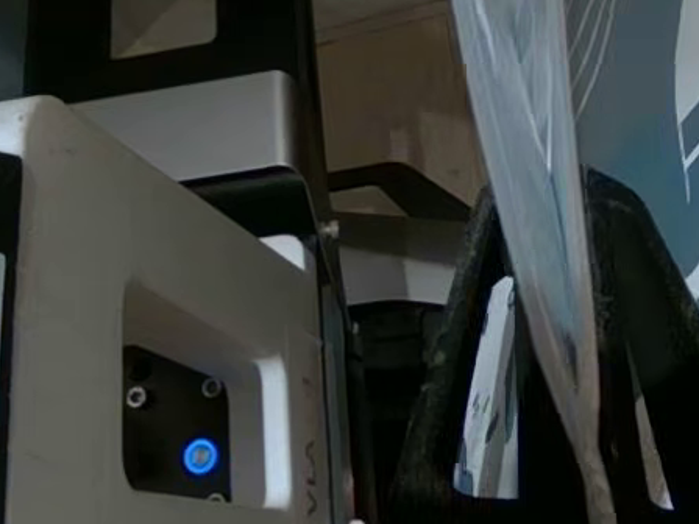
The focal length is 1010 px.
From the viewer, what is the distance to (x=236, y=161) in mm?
497

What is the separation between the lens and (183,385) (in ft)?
1.626

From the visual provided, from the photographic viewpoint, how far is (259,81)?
50.7 centimetres

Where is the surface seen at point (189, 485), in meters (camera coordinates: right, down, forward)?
(-0.072, 0.103, 0.482)

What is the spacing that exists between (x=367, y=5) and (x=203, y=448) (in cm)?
88.1

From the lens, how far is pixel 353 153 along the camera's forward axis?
3.970 feet

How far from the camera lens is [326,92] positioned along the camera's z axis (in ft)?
4.096

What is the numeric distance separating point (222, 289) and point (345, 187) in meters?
0.585

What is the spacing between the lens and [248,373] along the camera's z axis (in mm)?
434

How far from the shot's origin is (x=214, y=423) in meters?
0.491

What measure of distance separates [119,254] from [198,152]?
0.698 feet

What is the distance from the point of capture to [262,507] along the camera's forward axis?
41.8 cm

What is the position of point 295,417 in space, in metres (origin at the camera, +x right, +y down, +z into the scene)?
(-0.022, 0.065, 0.436)

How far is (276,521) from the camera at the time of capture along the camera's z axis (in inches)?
15.65

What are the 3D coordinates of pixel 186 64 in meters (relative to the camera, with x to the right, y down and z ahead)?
(-0.083, -0.102, 0.529)

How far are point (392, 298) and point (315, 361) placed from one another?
0.395 metres
